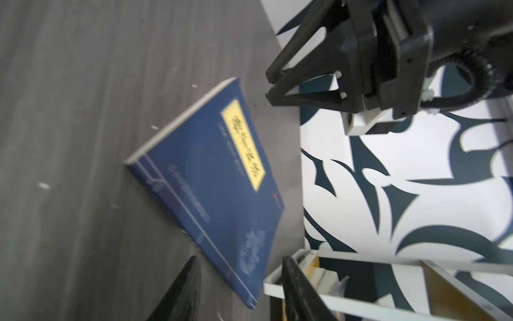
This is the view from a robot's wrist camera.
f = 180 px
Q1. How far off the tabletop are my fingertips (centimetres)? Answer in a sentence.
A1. The tips are 5.3 cm up.

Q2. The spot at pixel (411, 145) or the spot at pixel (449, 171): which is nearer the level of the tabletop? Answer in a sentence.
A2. It's the spot at pixel (411, 145).

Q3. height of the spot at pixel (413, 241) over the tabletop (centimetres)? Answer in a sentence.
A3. Its height is 21.3 cm.

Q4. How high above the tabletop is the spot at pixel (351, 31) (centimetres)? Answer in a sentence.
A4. It's 11.5 cm up.

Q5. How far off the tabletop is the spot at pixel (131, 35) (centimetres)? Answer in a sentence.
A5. It's 0.0 cm up.

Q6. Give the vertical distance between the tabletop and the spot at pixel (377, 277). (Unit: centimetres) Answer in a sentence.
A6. It's 14.1 cm up.

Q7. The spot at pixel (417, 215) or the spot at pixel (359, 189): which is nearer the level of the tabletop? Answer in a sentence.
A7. The spot at pixel (359, 189) is lower.

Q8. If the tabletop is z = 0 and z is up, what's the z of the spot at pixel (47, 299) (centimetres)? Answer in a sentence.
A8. Its height is 0.0 cm.

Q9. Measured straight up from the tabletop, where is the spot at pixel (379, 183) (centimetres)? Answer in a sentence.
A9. Its height is 16.9 cm.

